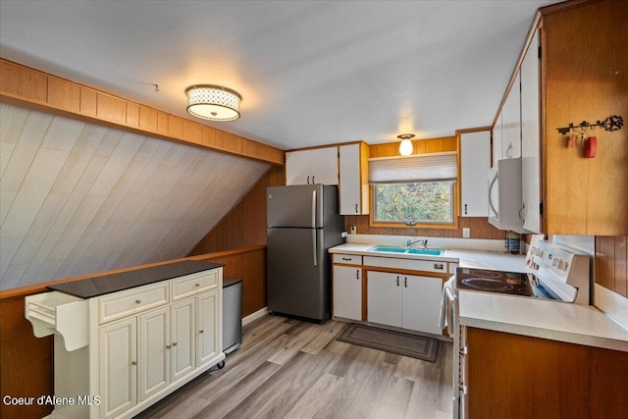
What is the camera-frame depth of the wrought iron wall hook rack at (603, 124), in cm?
115.5
